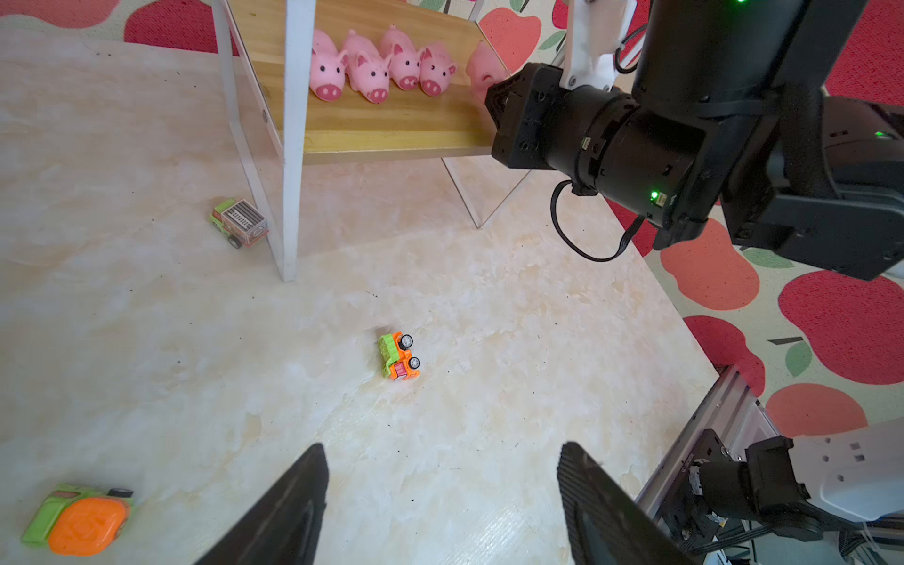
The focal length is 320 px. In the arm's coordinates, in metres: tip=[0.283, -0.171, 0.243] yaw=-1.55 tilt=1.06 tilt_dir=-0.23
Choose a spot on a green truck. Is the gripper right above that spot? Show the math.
Green truck: at (239, 222)
Going straight down, the gripper lands at: (333, 473)
Offset right in the picture ≈ -0.122 m
Offset up in the picture ≈ 0.190 m
Picture right, in the arm's axes = (cos(yaw), sin(yaw)) = (cos(-1.55), sin(-1.55)) = (0.021, -1.000)
Picture up, in the arm's axes = (-sin(yaw), cos(yaw)) = (1.000, 0.021)
Move = offset right · picture right + offset up · picture up = -0.122 · (0.021, -1.000) + 0.190 · (1.000, 0.021) = (0.187, 0.126) m
Target = tip + move = (0.283, -0.171) + (0.187, 0.126) = (0.470, -0.045) m
Length of the move = √(0.187² + 0.126²) = 0.225 m
Lined up (within 0.02 m)? 0.225 ≥ 0.02, so no
